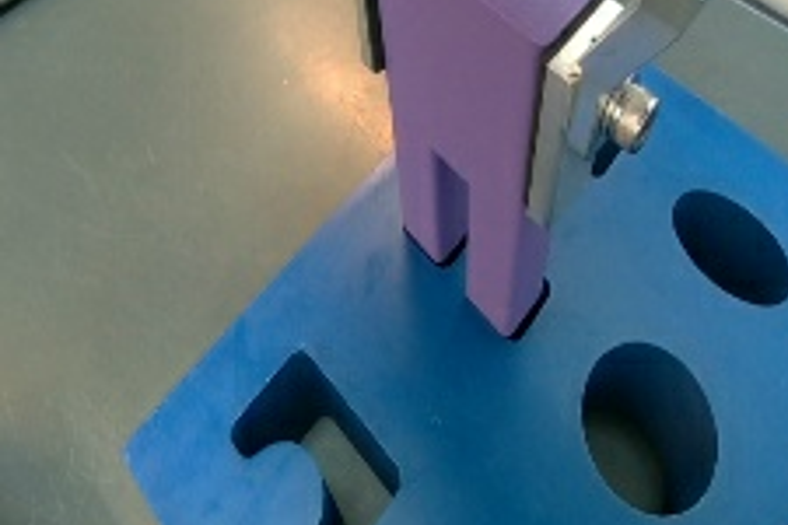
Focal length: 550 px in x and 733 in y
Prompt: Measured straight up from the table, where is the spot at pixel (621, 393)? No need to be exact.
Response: It's 2 cm up.

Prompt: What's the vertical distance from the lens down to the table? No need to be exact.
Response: It's 22 cm up.

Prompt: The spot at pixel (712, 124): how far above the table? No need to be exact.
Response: It's 5 cm up.

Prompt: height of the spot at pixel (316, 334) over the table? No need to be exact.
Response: Its height is 5 cm.

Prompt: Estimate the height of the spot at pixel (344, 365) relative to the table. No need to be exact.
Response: It's 5 cm up.

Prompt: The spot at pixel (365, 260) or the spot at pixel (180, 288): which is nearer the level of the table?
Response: The spot at pixel (180, 288) is lower.

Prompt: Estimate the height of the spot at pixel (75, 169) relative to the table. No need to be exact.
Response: It's 0 cm up.

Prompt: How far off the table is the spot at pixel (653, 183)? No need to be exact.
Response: It's 5 cm up.

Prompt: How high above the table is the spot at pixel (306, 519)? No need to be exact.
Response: It's 5 cm up.

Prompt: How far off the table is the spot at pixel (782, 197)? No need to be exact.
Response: Its height is 5 cm.

